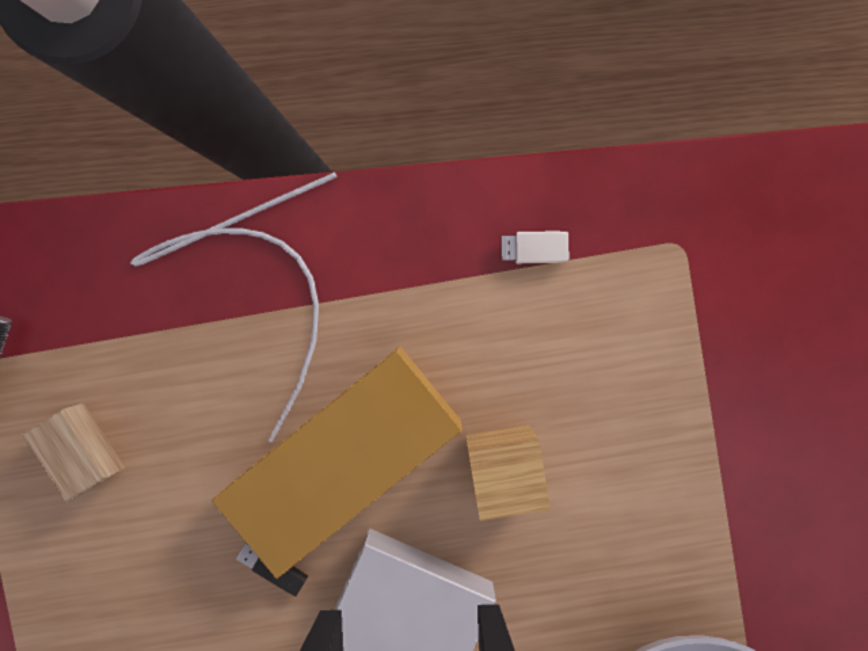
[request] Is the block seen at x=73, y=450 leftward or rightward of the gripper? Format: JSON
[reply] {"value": "left"}
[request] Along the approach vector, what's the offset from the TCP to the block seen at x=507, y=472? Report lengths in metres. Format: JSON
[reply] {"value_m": 0.19}
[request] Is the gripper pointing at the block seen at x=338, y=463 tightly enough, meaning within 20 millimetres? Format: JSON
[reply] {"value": false}
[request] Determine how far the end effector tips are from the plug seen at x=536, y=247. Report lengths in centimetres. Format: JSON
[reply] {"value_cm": 25}
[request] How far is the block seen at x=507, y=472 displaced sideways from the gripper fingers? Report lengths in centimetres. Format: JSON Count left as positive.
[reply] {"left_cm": -5}
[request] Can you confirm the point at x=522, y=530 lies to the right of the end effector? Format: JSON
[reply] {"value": true}
